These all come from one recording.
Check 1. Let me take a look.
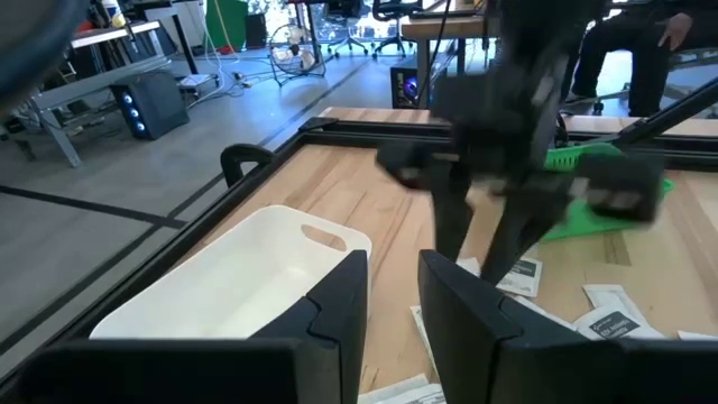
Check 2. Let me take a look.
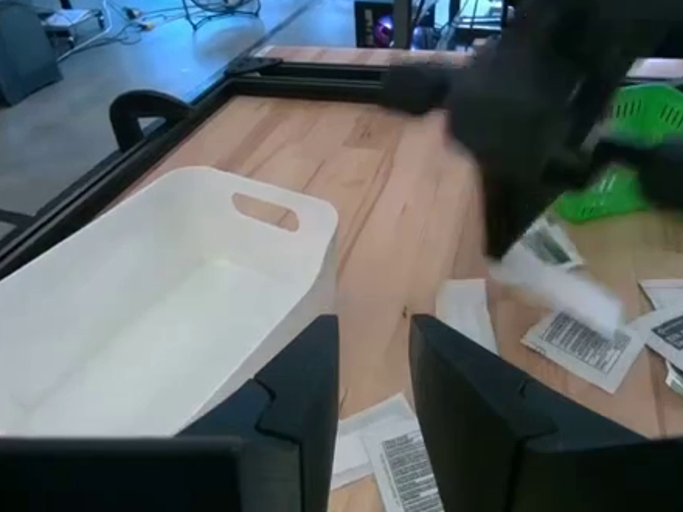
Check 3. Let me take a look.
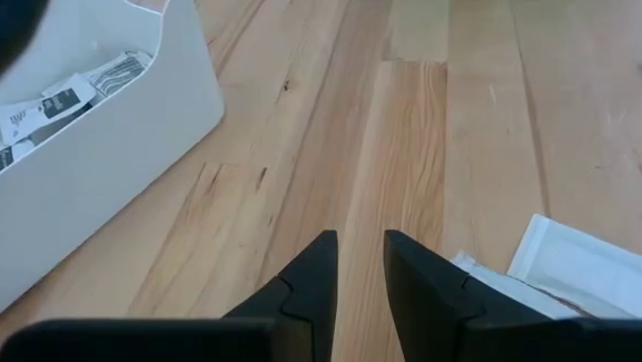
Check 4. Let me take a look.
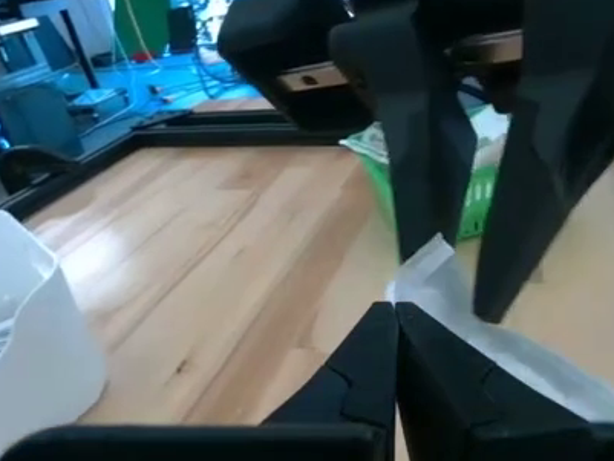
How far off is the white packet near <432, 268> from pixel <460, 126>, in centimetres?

5.0 centimetres.

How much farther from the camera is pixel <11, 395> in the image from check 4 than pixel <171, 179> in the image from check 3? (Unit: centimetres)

3.9 centimetres.

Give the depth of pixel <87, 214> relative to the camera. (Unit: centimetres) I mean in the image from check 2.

45.5 centimetres.

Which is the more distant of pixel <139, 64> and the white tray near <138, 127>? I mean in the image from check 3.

Pixel <139, 64>.

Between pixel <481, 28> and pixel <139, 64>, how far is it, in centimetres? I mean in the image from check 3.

24.2 centimetres.

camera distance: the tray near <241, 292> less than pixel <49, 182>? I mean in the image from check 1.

Yes.

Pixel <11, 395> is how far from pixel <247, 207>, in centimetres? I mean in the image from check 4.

25.4 centimetres.

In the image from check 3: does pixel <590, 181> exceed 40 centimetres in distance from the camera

No.

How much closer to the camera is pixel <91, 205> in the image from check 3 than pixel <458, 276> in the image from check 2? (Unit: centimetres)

18.9 centimetres.

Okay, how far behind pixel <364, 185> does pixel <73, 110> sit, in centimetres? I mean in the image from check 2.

251.6 centimetres.

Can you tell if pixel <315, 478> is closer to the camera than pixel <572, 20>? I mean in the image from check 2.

Yes.

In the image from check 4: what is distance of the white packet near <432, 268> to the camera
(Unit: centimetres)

12.0 centimetres.

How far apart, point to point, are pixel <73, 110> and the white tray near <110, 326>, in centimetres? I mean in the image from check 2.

317.5 centimetres.

